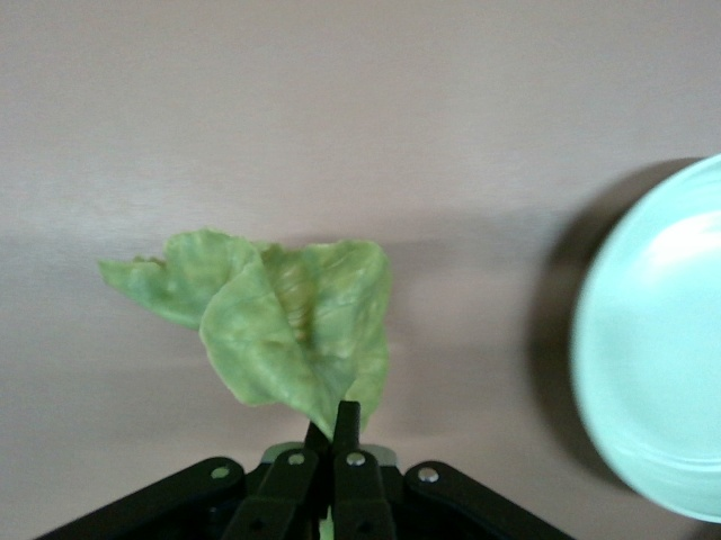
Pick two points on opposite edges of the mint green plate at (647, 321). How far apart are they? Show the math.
Actual size: about 15.6 cm
Edge pixels: (646, 195), (646, 495)
Apparent size = 495 - 195 = 300 px
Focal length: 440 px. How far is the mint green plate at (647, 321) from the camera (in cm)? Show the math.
Distance from the camera = focal length * actual size / apparent size = 440 * 15.6 / 300 = 22.9 cm
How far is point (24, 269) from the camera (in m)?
0.215
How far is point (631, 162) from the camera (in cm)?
23.2
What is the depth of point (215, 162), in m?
0.216
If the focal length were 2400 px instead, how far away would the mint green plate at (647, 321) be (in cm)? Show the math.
Distance from the camera = focal length * actual size / apparent size = 2400 * 15.6 / 300 = 124.8 cm
